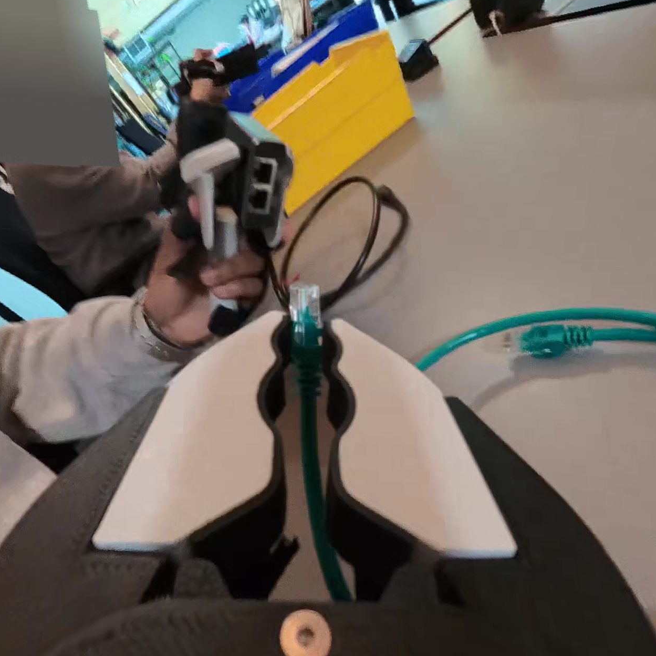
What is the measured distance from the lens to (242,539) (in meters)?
0.068

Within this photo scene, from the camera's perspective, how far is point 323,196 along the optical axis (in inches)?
20.27

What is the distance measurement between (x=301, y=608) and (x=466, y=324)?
231 millimetres

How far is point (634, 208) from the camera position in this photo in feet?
0.838

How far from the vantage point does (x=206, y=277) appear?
0.314 meters

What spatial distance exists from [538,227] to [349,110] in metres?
0.329

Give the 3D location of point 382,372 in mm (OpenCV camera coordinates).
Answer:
(13, 11, 103)

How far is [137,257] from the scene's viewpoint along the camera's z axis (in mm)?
1094

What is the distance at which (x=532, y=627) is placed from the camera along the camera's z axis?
5.5 cm

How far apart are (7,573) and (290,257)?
43.7cm

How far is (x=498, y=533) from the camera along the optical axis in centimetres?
6.7

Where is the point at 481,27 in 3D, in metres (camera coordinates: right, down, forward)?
(0.230, -0.453, 0.672)

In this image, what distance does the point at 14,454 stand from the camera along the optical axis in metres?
0.353

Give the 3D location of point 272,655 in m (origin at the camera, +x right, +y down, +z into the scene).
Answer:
(-0.007, 0.038, 0.047)

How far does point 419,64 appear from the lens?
26.26 inches
